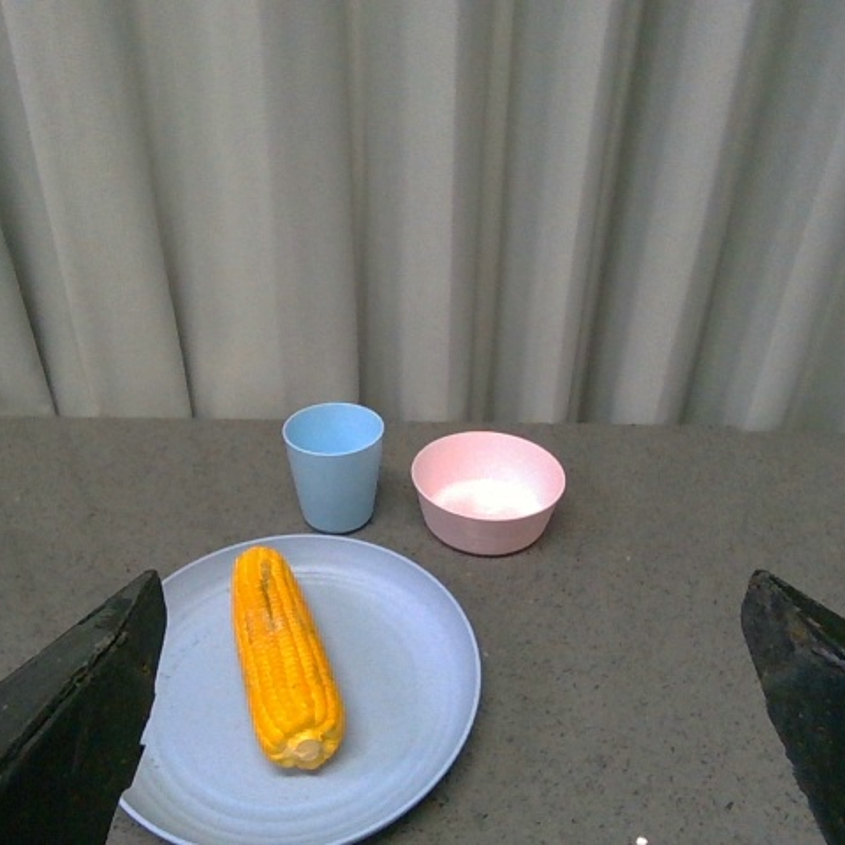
Q: lateral offset of the corn from the end effector's fingertips. (Unit: millimetres) Format: JSON Use signs: + is right. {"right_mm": -61}
The corn: still ahead of the fingertips after they advance 400 millimetres in the direction they face? Format: JSON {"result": false}
